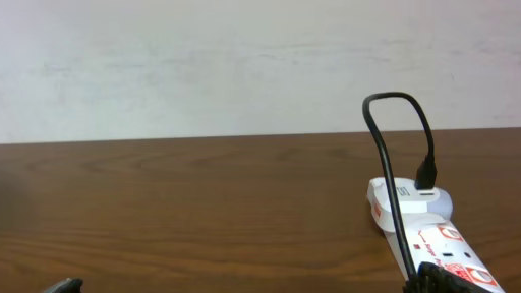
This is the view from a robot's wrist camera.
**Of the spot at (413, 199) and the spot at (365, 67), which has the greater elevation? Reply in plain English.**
Of the spot at (413, 199) and the spot at (365, 67), the spot at (365, 67) is higher.

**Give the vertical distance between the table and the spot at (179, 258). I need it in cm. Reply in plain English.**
Measured up from the table, the spot at (179, 258) is at 0.0 centimeters.

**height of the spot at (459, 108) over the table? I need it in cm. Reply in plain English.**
The spot at (459, 108) is 3.7 centimeters above the table.

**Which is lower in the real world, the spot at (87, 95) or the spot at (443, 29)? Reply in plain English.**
Of the spot at (87, 95) and the spot at (443, 29), the spot at (87, 95) is lower.

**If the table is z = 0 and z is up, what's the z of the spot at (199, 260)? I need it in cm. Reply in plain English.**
Measured up from the table, the spot at (199, 260) is at 0.0 centimeters.

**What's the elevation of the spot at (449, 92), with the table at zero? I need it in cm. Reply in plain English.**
Measured up from the table, the spot at (449, 92) is at 6.5 centimeters.

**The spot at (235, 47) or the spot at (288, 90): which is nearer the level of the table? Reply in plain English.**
Of the spot at (235, 47) and the spot at (288, 90), the spot at (288, 90) is lower.

